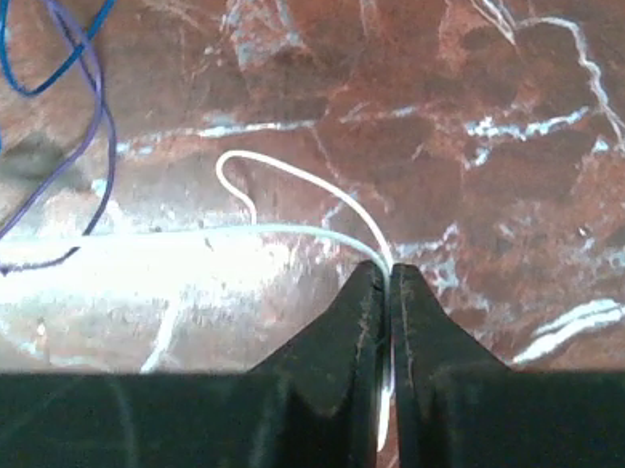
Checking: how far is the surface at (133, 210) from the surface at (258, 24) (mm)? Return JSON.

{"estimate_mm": 82}

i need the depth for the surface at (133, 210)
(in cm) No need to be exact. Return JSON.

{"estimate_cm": 24}

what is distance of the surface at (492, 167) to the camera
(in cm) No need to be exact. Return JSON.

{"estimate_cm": 25}

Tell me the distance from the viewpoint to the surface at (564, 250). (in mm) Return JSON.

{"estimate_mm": 278}

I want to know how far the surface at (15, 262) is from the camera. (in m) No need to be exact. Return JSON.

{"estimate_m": 0.24}

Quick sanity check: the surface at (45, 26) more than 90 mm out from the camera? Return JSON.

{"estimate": true}

